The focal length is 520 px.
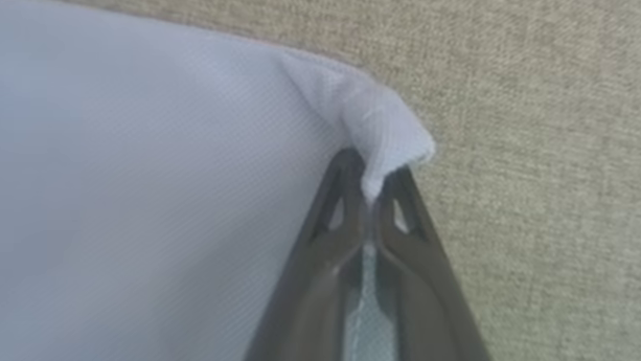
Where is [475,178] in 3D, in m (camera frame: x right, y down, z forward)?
(0.033, 0.000, 0.110)

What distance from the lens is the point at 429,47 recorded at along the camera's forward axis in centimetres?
10.9

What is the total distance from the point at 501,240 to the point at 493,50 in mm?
41

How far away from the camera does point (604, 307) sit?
113 millimetres

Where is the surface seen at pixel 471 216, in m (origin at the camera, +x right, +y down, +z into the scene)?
(0.032, 0.008, 0.111)

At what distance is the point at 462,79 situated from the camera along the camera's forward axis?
0.359 ft

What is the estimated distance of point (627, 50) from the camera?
108 millimetres

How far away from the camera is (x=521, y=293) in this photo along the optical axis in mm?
112

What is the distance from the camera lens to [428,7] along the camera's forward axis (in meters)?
0.109

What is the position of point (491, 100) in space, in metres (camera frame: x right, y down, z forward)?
(0.038, -0.017, 0.110)

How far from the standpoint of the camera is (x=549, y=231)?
0.111 meters

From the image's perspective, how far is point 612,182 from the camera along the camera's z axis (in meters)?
0.110

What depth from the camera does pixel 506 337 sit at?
0.371ft
